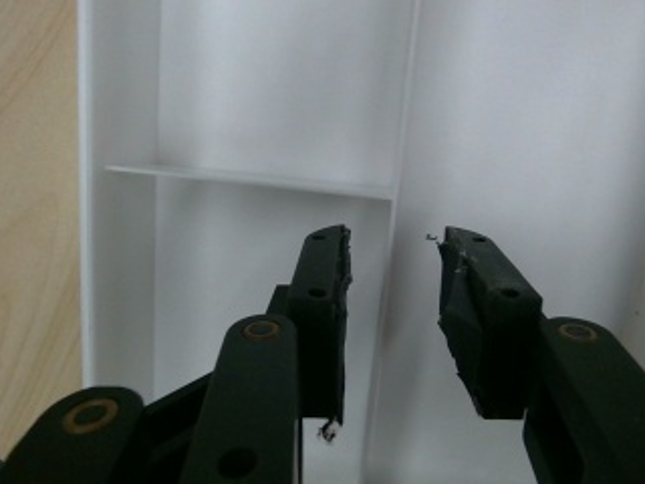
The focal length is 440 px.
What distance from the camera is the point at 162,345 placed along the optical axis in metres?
0.152

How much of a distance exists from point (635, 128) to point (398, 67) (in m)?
0.068

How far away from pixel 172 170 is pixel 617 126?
12.6 cm

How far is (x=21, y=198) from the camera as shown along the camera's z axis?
152mm

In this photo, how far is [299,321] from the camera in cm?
7.6

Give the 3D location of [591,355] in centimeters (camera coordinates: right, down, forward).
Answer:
(3.9, 1.7, 6.1)

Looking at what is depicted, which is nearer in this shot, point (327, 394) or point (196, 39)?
point (327, 394)

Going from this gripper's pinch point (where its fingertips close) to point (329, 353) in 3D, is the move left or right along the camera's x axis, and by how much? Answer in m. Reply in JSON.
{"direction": "left", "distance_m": 0.018}

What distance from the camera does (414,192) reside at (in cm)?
12.7

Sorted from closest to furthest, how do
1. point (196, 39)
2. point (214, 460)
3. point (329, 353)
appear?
point (214, 460) < point (329, 353) < point (196, 39)

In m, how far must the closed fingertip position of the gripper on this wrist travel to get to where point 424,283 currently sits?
0.023

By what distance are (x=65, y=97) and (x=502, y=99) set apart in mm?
134

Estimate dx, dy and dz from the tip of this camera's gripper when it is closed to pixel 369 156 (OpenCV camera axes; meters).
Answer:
(-0.006, -0.032, 0.017)

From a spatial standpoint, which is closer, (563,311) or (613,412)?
(613,412)

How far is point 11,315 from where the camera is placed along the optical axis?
16.0 cm

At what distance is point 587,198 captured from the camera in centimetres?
11.8

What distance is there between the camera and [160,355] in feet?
0.502

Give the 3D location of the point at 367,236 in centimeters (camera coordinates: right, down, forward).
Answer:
(1.4, -0.2, 13.2)

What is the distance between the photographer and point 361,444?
0.475ft

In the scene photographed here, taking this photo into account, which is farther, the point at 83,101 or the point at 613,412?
the point at 83,101

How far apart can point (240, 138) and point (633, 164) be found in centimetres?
11.3

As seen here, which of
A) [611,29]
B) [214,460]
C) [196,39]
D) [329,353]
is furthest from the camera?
[196,39]

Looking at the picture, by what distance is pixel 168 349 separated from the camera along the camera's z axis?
15.2 centimetres

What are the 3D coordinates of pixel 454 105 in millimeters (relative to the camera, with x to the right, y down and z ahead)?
(37, -39, 121)

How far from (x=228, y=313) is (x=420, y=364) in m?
0.064

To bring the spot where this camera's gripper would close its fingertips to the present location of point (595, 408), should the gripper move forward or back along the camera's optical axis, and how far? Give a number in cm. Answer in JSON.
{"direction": "back", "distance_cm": 6.0}

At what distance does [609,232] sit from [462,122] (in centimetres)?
5.3
